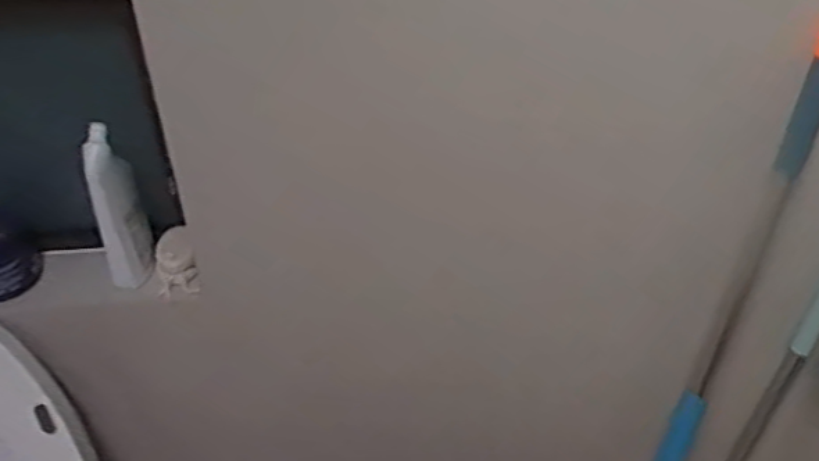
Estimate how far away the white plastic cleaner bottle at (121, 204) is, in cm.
105.0
